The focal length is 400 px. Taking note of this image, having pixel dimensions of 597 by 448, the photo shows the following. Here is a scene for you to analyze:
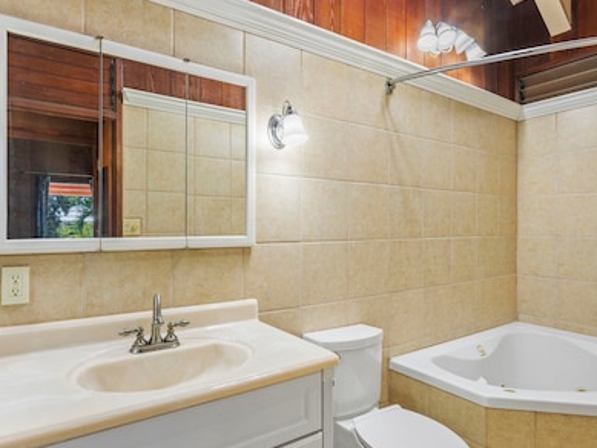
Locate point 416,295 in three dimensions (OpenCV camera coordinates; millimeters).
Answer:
(673, 407, 2306)

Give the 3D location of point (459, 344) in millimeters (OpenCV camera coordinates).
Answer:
(976, 730, 2452)

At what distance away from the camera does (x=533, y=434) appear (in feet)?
5.85

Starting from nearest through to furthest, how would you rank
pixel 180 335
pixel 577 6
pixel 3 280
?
pixel 3 280, pixel 180 335, pixel 577 6

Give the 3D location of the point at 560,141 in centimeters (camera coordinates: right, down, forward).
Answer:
(180, -56, 279)

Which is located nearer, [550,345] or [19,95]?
[19,95]

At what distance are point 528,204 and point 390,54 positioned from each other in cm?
163

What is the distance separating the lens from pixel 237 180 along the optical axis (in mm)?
1628

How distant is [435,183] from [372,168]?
1.75 ft

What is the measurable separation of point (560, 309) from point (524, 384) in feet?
1.91

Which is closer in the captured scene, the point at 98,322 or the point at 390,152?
the point at 98,322

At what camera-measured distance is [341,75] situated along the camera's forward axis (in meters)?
1.96

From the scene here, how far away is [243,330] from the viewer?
1.50 metres

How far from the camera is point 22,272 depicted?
1.20m

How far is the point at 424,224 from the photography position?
235cm

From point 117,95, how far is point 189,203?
44 centimetres

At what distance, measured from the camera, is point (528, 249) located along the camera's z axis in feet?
9.68

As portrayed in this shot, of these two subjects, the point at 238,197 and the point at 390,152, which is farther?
the point at 390,152

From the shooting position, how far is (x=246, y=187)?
164 cm

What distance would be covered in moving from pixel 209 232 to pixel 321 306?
66cm

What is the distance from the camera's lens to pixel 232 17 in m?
1.60

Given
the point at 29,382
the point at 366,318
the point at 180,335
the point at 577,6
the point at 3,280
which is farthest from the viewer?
the point at 577,6

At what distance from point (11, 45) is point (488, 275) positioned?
2.80m
